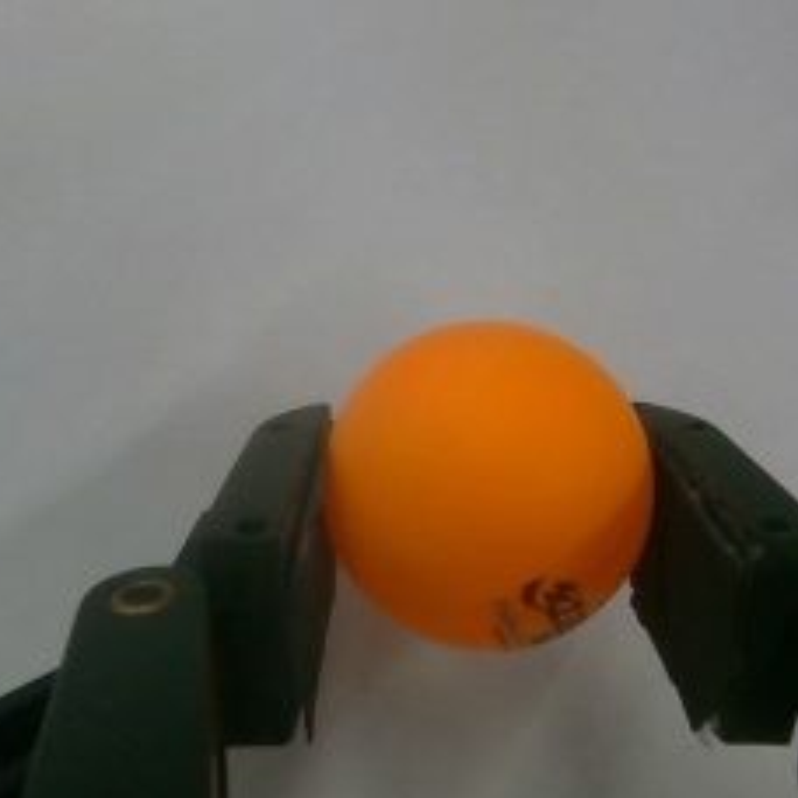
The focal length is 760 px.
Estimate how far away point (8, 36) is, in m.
0.16
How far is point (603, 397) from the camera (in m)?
0.08
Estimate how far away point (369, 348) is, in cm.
14.3
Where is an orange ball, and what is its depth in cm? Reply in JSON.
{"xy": [491, 463], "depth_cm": 6.8}
